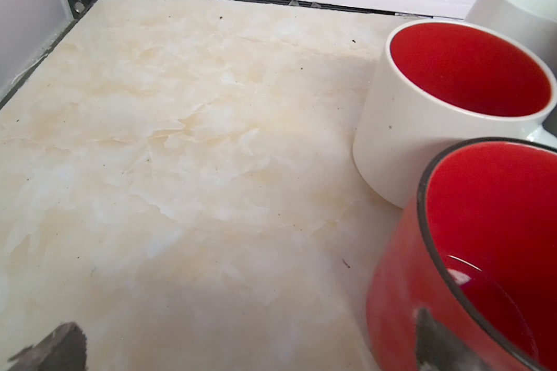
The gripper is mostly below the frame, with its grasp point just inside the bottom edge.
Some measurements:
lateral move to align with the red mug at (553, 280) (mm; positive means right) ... +136
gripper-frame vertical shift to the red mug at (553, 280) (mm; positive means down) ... +31
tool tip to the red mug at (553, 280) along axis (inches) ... 2
